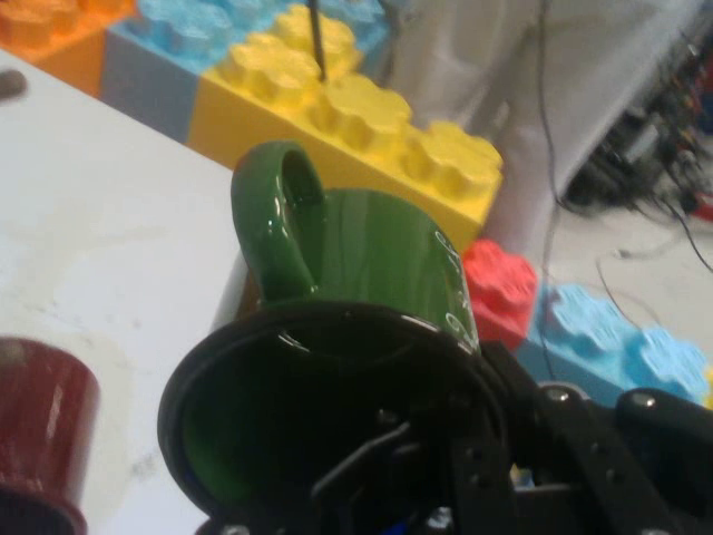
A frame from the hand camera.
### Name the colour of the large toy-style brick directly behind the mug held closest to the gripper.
The brick is yellow.

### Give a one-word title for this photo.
Mugs

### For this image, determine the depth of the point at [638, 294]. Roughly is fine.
About 2002 mm.

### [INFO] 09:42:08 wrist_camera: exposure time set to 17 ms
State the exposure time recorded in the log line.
17 ms

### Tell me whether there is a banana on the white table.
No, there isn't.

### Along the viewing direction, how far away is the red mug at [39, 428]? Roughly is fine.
About 323 mm.

